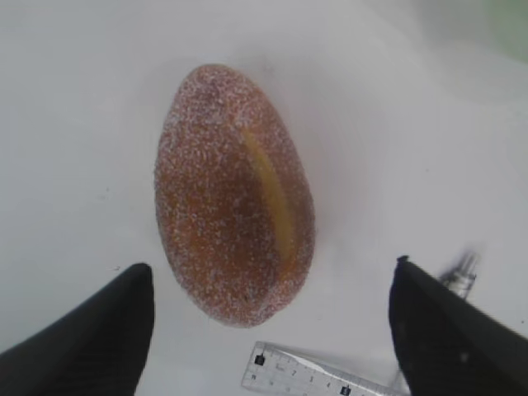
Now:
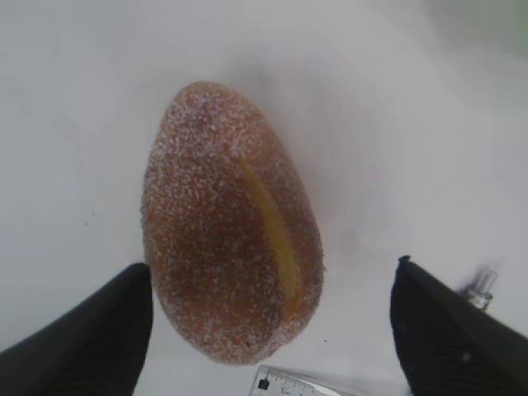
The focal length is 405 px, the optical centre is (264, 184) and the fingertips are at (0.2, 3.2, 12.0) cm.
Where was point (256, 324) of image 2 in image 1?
[253, 278]
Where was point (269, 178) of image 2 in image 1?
[268, 144]
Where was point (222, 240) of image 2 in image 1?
[225, 196]
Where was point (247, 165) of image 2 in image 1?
[249, 133]
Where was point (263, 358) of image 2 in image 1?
[259, 321]
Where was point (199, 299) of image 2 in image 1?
[203, 251]
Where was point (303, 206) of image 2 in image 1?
[298, 171]
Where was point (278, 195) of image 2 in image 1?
[276, 158]
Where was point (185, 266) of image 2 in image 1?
[191, 219]
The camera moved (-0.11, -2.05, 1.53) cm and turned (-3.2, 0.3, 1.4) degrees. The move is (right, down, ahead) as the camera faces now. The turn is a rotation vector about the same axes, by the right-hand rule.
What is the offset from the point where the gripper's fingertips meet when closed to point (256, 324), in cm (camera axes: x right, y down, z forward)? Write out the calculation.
Same point in image 1: (253, 278)
Lens distortion: small
Corrected for the turn = (253, 278) rotated by (3.2, -0.3, -1.4) degrees = (253, 255)
Disparity in y = 255 - 324 = -69 px
Pixels from centre = 255 - 184 = 71 px
Depth = (focal length * move down - pixels from centre * move ahead) / disparity = (405 * (-2.05) - 71 * 1.53) / (-69) = (-830.25 - 108.63) / (-69) = -938.88 / (-69) = 13.6 cm
Right of the camera = (x - centre x) * depth / focal length = (256 - 264) * 13.6 / 405 = -0.3 cm
Down from the camera = (y - centre y) * depth / focal length = (324 - 184) * 13.6 / 405 = 4.7 cm
Offset = (right, down, depth) - fingertips = (-0.3, 4.7, 13.6) - (0.2, 3.2, 12.0) = (-0.5, 1.5, 1.6) cm
If I closed now, would that point be between the fingertips? no
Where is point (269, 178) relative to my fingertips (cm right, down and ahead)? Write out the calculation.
Same point in image 1: (268, 144)
Lens distortion: small
Corrected for the turn = (268, 144) rotated by (3.2, -0.3, -1.4) degrees = (265, 121)
Disparity in y = 121 - 178 = -57 px
Pixels from centre = 121 - 184 = -63 px
Depth = (focal length * move down - pixels from centre * move ahead) / disparity = (405 * (-2.05) - (-63) * 1.53) / (-57) = (-830.25 - (-96.39)) / (-57) = -733.86 / (-57) = 12.9 cm
Right of the camera = (x - centre x) * depth / focal length = (269 - 264) * 12.9 / 405 = 0.2 cm
Down from the camera = (y - centre y) * depth / focal length = (178 - 184) * 12.9 / 405 = -0.2 cm
Offset = (right, down, depth) - fingertips = (0.2, -0.2, 12.9) - (0.2, 3.2, 12.0) = (0.0, -3.4, 0.9) cm
If I closed now, would that point be between the fingertips? no
